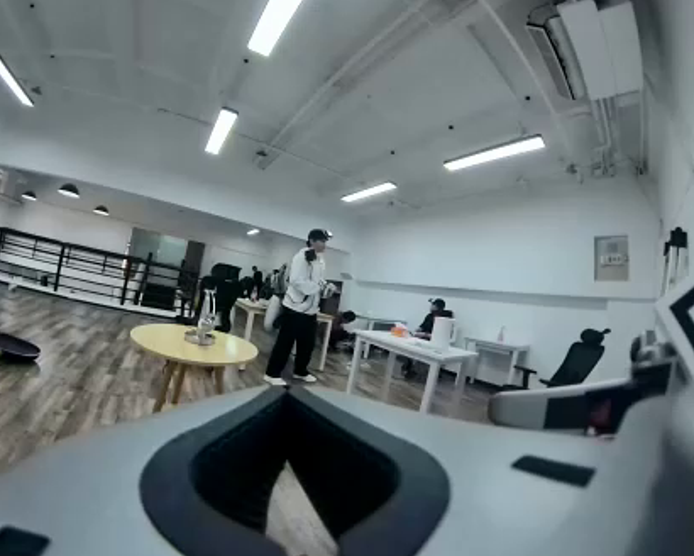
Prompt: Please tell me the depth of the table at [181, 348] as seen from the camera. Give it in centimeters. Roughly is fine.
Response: Around 91 cm.

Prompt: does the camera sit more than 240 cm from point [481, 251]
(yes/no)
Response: Yes.

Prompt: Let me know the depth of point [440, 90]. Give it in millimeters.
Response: 2646 mm.

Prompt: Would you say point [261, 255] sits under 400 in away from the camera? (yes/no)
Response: Yes.

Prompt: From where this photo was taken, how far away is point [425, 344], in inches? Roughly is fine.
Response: Close to 83 in.

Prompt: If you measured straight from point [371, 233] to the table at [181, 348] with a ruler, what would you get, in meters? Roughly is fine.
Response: Around 5.68 m, point to point.

